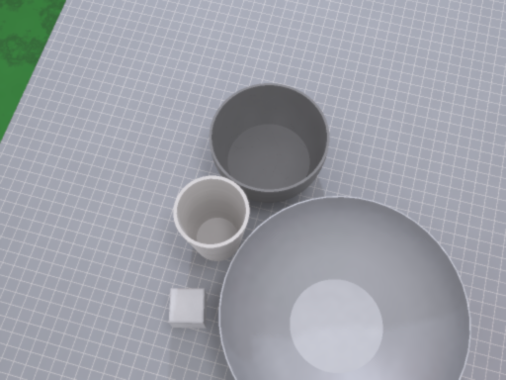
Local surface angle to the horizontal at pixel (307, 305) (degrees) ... 0 deg
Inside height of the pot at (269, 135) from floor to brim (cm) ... 5.9cm
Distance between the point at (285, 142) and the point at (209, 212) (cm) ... 11.3cm
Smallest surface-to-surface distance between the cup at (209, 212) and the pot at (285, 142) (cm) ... 0.8cm
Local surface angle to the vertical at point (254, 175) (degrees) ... 90 deg
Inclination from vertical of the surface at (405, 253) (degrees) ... 50 deg
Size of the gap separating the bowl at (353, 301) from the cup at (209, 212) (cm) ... 0.5cm
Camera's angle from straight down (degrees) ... 21 deg
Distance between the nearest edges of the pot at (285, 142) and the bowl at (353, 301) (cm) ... 1.4cm
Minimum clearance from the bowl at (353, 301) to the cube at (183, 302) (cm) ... 2.2cm
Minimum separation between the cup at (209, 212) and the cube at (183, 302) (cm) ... 3.1cm
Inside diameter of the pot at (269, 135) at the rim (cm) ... 11.0cm
